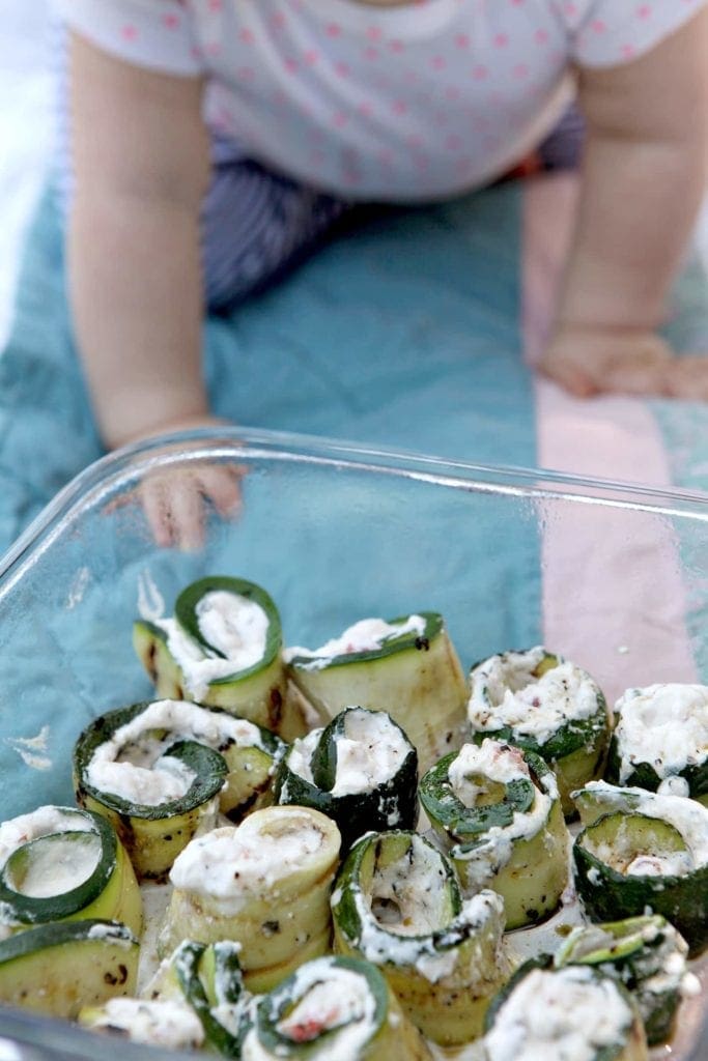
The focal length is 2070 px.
the depth at the grilled zucchini roll located at x=422, y=933?
Options: 80cm | 44cm
-> 44cm
Say the depth of point x=197, y=489.
Options: 119cm | 56cm
-> 56cm
What depth would a depth sensor at the camera report for point x=115, y=725?
Options: 33cm | 22cm | 49cm
-> 49cm
Please give distance of point x=253, y=707 from the grilled zucchini roll located at x=422, y=933.
Options: 9cm | 13cm
-> 9cm
Camera distance of point x=122, y=515?
Options: 106cm | 55cm
-> 55cm
Camera-to-point x=253, y=707 range?
Options: 51cm | 111cm | 34cm | 75cm
-> 51cm
Find the distance between point x=122, y=515 and point x=197, y=489. Measure in cm. Roughly is fine.
-> 2cm
